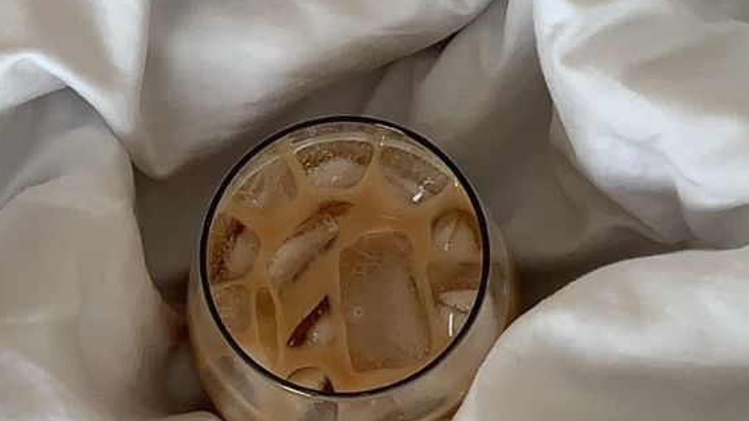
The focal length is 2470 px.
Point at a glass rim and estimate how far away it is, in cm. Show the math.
Location: (317, 126)
Endpoints: (297, 393), (388, 119)
Size in pixels = √((388 - 297)² + (393 - 119)²) = 289 px
Real size ≈ 7.4 cm
Distance from the camera = focal length × real size / size in pixels = 2470 × 7.4 / 289 = 63.2 cm
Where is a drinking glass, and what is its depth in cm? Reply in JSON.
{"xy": [365, 280], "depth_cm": 66.8}
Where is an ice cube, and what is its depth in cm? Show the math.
Location: (383, 303)
Endpoints: (372, 231), (392, 369)
Size in pixels = √((392 - 372)² + (369 - 231)²) = 139 px
Real size ≈ 3.8 cm
Distance from the camera = focal length × real size / size in pixels = 2470 × 3.8 / 139 = 67.5 cm
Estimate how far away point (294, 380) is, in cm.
65.0
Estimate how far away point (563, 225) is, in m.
0.68
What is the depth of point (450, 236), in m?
0.66
